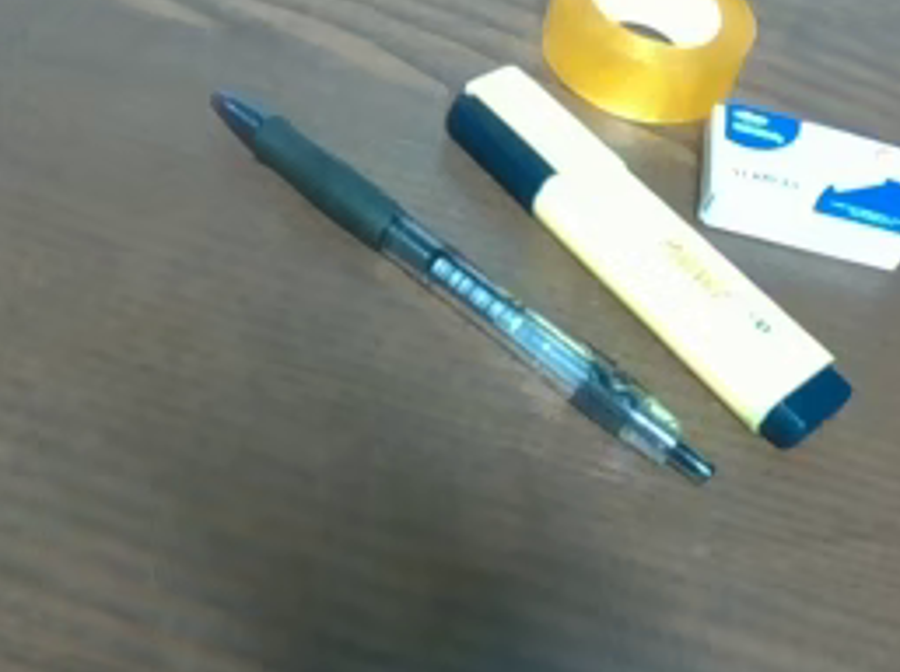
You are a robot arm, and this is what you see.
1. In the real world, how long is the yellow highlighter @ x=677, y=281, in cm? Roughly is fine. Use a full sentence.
In real life, the yellow highlighter @ x=677, y=281 is about 11 centimeters long.
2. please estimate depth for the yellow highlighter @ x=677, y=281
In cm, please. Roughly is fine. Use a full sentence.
By my estimate, the yellow highlighter @ x=677, y=281 is 25 centimeters from the camera.
